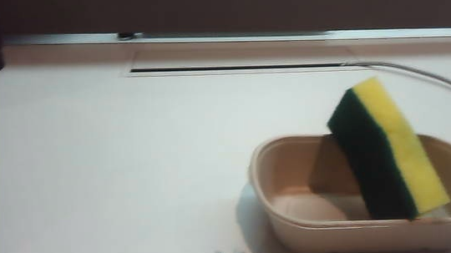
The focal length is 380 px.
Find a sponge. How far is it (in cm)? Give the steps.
Location: (402, 187)
Edge pixels: (351, 88), (414, 216)
Apparent size = √((414 - 351)² + (216 - 88)²) = 143 px
True size ≈ 10.1 cm
Distance = focal length × true size / apparent size = 380 × 10.1 / 143 = 26.8 cm
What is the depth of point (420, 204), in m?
0.250
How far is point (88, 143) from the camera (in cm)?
40.6
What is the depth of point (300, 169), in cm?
34.6
